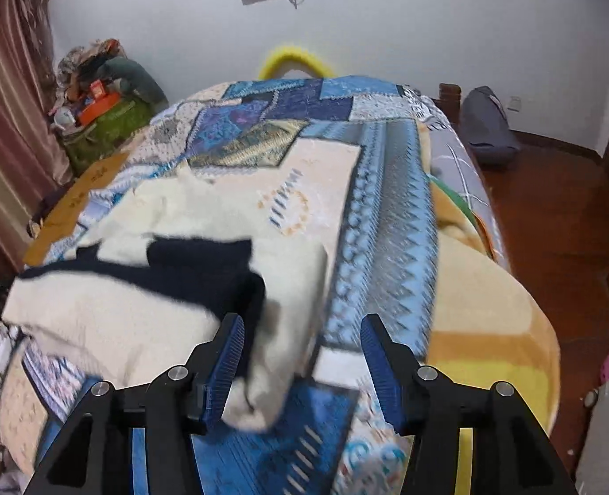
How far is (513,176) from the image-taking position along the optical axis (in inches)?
41.27

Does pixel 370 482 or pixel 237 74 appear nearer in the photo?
pixel 370 482

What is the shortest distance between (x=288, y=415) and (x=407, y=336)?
106 millimetres

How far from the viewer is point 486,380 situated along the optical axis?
156 mm

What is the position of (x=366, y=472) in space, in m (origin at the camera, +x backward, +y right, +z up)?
(-0.136, 0.043, -0.152)

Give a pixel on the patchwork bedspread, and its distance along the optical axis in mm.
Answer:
[388, 226], 236 mm

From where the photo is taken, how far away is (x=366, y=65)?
3.821 feet

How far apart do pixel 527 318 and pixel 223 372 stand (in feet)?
0.794

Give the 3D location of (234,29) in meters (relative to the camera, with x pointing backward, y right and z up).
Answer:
(-1.080, -0.362, 1.163)

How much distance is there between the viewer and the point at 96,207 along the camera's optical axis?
51.9 centimetres

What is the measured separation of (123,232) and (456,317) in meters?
0.385

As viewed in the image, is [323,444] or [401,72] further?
[401,72]

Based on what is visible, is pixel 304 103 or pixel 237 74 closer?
pixel 304 103

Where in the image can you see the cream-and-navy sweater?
(140,315)

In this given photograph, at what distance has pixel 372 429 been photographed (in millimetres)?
156

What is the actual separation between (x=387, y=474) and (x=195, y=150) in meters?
0.634

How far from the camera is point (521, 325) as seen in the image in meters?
0.171

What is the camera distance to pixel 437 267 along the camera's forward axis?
0.207 m

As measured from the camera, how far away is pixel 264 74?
1.268 meters
